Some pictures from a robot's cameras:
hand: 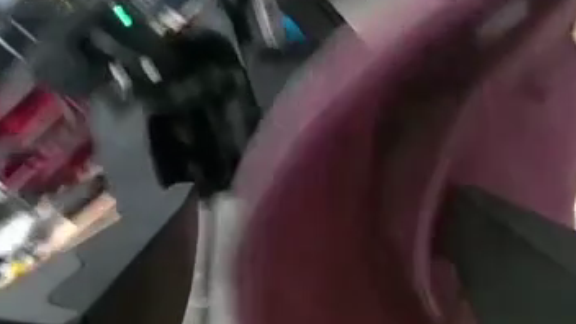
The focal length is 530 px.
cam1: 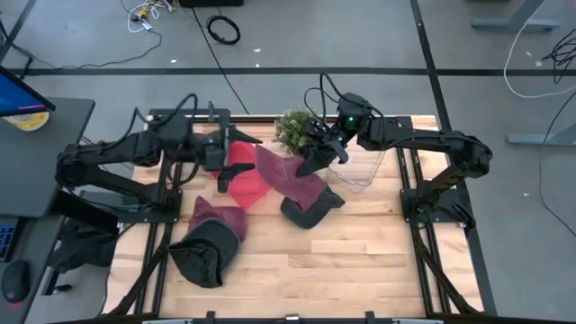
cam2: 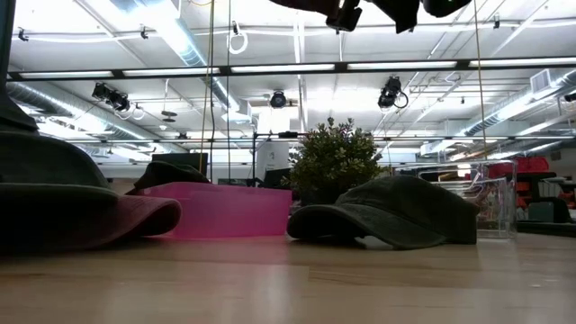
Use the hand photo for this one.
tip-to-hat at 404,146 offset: 18 millimetres to the right; 9 millimetres up; 13 millimetres forward
